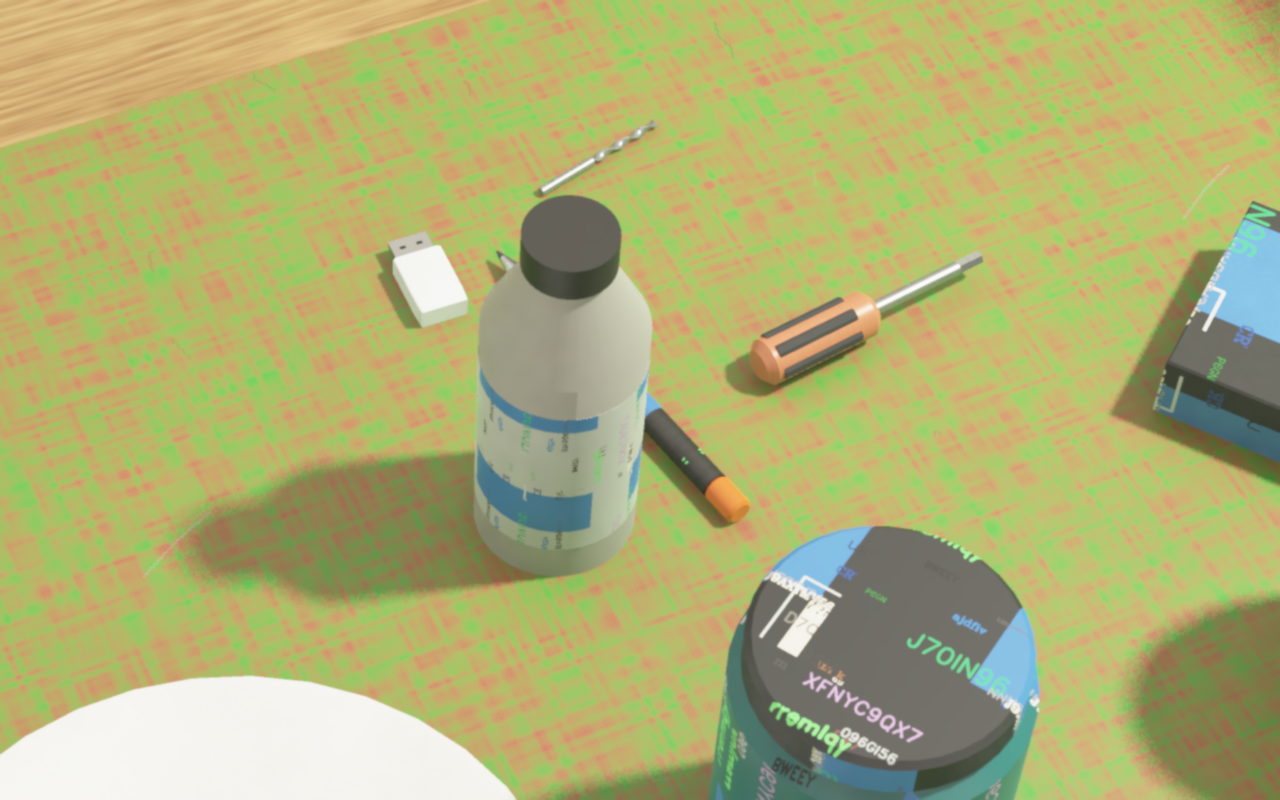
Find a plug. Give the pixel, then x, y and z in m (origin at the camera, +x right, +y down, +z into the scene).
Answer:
[427,280], at (-0.073, -0.041, 1.159)

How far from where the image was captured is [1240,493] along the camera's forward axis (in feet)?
3.72

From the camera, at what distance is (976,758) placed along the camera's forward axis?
92.6 centimetres

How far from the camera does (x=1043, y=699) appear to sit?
1.08m

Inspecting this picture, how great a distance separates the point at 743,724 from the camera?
944 mm

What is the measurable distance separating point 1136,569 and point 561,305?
0.752 feet

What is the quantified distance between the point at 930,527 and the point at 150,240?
0.947 ft

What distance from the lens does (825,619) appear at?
37.18 inches

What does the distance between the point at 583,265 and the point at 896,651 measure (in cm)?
15.1

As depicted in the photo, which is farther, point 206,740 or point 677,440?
point 677,440

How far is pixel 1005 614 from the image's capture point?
94.9cm

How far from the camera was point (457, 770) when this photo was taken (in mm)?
1029

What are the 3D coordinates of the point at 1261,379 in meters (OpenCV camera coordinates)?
(0.207, -0.007, 1.128)

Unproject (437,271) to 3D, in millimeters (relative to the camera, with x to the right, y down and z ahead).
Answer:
(-70, -44, 1162)

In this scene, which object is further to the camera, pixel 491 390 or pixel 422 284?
pixel 422 284

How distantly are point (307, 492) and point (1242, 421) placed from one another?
31.3 cm

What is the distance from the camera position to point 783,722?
92.5 centimetres

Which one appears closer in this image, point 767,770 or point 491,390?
point 767,770
